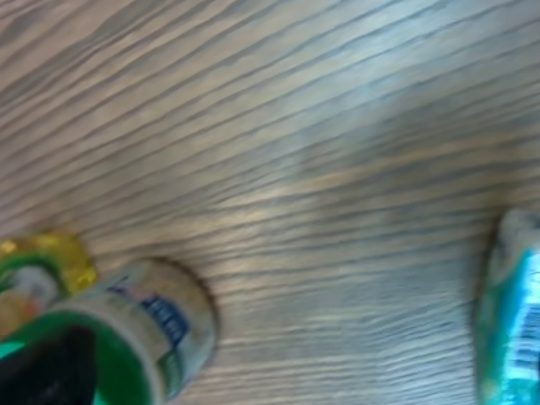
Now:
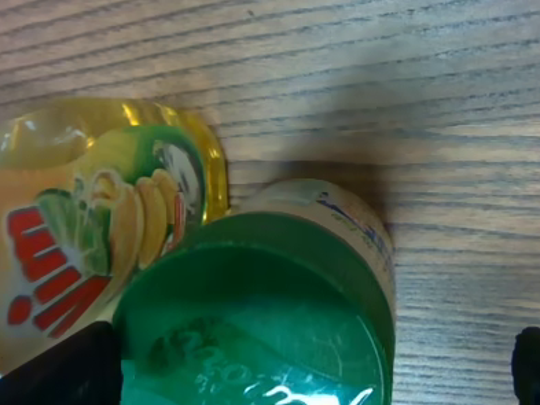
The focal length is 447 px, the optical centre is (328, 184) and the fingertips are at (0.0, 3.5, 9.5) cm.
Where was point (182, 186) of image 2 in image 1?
[34, 293]
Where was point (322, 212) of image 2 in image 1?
[102, 299]
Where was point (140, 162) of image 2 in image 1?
out of view
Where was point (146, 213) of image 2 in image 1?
out of view
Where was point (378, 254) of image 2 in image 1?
[149, 322]
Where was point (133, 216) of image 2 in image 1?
out of view
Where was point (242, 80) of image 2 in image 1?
[83, 199]
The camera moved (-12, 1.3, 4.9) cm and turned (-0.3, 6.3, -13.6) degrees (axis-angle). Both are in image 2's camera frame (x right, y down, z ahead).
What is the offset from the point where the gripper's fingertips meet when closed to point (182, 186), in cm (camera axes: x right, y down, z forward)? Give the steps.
Match in image 1: (34, 293)
Lens distortion: small
With the camera's turn undone = (34, 293) rotated by (0.3, -6.3, 13.6) degrees = (-61, 215)
Parallax in x = -61 - 182 = -243 px
Pixels from centre = -61 - 328 = -389 px
Depth = (focal length · move right - pixels from centre · move ahead) / parallax = (447 · (-12) - (-389) · 4.9) / (-243) = (-5364 - (-1906.1)) / (-243) = -3457.9 / (-243) = 14.2 cm
Right of the camera = (x - centre x) · depth / focal length = (182 - 328) · 14.2 / 447 = -4.6 cm
Down from the camera = (y - centre y) · depth / focal length = (186 - 184) · 14.2 / 447 = 0.1 cm
From the fingertips = (right, down, depth) - fingertips = (-4.6, 0.1, 14.2) - (0.0, 3.5, 9.5) = (-4.6, -3.4, 4.7) cm
Between the fingers? no
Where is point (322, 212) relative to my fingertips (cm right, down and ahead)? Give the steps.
Match in image 1: (102, 299)
Lens distortion: small
With the camera's turn undone = (102, 299) rotated by (0.3, -6.3, 13.6) degrees = (15, 238)
Parallax in x = 15 - 322 = -307 px
Pixels from centre = 15 - 328 = -313 px
Depth = (focal length · move right - pixels from centre · move ahead) / parallax = (447 · (-12) - (-313) · 4.9) / (-307) = (-5364 - (-1533.7)) / (-307) = -3830.3 / (-307) = 12.5 cm
Right of the camera = (x - centre x) · depth / focal length = (322 - 328) · 12.5 / 447 = -0.2 cm
Down from the camera = (y - centre y) · depth / focal length = (212 - 184) · 12.5 / 447 = 0.8 cm
From the fingertips = (right, down, depth) - fingertips = (-0.2, 0.8, 12.5) - (0.0, 3.5, 9.5) = (-0.2, -2.7, 3.0) cm
Between the fingers? no
